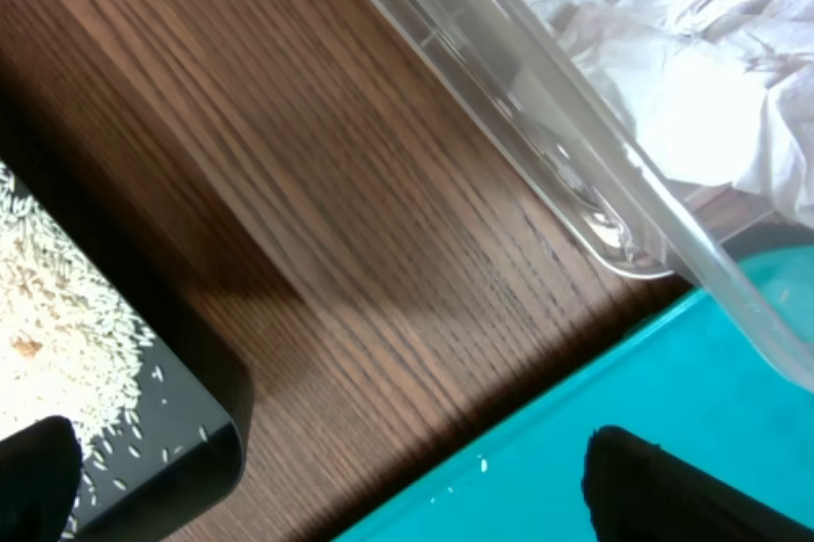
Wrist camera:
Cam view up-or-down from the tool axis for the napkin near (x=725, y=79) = up
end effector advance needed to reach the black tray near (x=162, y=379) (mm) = 108
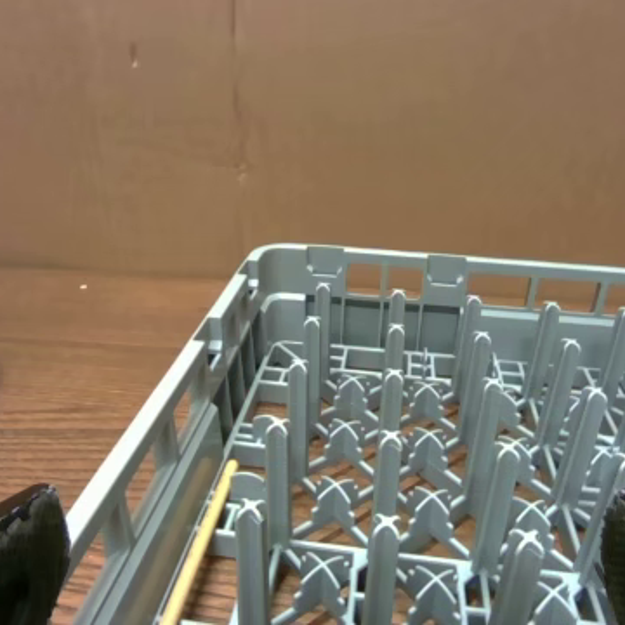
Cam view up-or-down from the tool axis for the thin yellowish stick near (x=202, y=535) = down
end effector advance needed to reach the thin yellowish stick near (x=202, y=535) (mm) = 140
